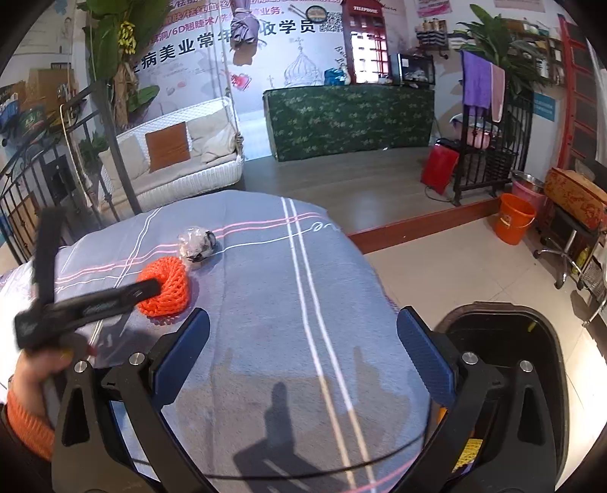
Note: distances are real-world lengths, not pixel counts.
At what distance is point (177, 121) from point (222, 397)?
6.271ft

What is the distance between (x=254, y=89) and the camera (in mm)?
2000

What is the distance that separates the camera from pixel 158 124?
4.567ft

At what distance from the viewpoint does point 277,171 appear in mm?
1979

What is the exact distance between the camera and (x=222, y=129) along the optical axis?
1423mm

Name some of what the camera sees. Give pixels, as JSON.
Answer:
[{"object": "black bin", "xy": [531, 341]}]

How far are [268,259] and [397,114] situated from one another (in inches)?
97.77

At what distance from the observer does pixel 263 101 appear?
2.10m

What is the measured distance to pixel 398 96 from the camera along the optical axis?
194.8 centimetres

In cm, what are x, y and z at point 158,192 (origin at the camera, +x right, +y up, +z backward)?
(-89.1, 33.0, -119.9)

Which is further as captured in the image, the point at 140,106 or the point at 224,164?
the point at 140,106

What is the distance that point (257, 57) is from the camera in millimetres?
1789

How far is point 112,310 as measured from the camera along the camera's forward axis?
0.428 feet

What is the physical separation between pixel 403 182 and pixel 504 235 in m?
0.83

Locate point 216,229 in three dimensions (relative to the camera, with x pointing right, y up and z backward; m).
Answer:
(-0.143, 0.027, -0.359)

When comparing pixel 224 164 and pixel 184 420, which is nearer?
pixel 184 420

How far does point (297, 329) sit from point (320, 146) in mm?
2191

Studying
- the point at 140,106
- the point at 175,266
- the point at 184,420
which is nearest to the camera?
the point at 184,420
